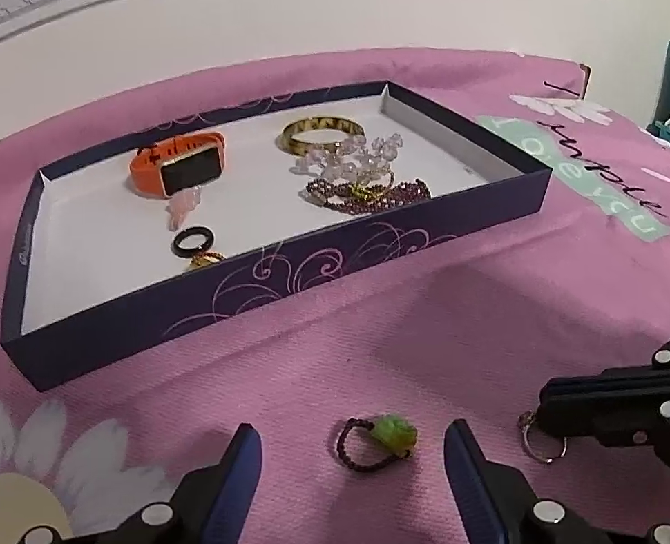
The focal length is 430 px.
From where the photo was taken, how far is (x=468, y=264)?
8.16 inches

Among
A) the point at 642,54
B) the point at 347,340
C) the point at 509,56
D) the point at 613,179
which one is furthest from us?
the point at 642,54

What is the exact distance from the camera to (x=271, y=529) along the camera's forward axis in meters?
0.112

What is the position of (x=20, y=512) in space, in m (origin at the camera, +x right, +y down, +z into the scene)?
(-0.118, 0.083, 0.105)

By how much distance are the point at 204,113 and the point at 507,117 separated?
277 mm

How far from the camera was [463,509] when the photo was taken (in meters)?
0.091

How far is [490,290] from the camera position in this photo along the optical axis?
0.633ft

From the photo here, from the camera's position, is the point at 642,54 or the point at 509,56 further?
the point at 642,54

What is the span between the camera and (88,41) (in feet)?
0.963

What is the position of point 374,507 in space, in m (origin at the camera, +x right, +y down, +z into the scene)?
(0.012, 0.073, 0.118)

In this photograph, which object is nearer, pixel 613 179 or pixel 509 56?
pixel 613 179

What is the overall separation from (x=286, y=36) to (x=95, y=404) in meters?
0.377

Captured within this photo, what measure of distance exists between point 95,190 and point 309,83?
23.1 centimetres

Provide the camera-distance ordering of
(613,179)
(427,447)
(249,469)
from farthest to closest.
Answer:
(613,179), (427,447), (249,469)

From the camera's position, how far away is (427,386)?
153mm

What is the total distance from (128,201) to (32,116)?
0.182 meters

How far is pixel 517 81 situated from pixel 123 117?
477 millimetres

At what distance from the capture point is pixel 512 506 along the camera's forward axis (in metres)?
0.073

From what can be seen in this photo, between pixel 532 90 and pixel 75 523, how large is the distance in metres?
0.641

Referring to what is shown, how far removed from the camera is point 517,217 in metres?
0.241

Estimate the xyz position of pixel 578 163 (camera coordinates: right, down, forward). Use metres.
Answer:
(0.203, -0.098, 0.311)

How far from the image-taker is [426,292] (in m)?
0.192

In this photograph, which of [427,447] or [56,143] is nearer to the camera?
[427,447]
